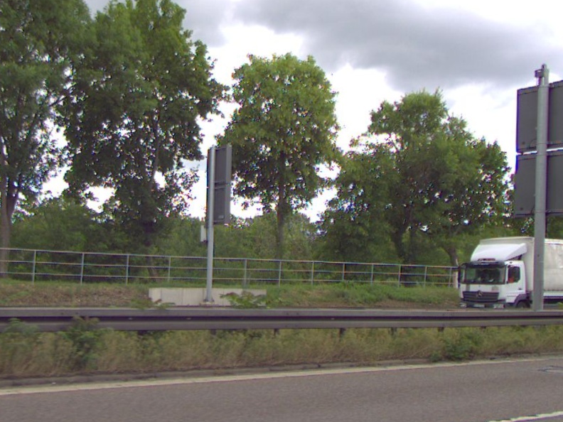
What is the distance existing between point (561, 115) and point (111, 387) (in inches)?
542

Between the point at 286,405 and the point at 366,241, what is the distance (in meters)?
39.1

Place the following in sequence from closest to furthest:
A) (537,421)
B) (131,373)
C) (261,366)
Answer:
(537,421), (131,373), (261,366)

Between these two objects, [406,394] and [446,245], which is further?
[446,245]

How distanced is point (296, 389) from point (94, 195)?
27.9 m

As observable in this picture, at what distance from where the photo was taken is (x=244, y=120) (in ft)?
124

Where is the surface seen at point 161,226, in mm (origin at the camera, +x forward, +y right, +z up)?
(36951, -6422, -799)

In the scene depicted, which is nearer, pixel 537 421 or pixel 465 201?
pixel 537 421

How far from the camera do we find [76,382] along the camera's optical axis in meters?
8.34

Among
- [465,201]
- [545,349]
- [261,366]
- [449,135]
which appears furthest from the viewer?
[465,201]

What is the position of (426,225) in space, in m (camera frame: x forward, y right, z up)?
(46.91, 8.93, -0.96)

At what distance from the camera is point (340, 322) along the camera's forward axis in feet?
40.8

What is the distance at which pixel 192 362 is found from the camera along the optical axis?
390 inches

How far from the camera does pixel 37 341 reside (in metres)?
8.66

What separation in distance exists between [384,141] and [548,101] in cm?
2778

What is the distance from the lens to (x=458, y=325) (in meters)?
14.2

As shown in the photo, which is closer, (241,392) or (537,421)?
(537,421)

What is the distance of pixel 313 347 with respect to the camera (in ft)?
38.2

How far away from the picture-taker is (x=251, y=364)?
10.4m

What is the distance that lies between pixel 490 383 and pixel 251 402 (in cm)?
401

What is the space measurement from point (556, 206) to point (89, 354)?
13.0 meters

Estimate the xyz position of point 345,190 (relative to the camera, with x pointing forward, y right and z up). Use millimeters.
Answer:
(42584, 3527, 1094)

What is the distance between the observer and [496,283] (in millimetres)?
33628
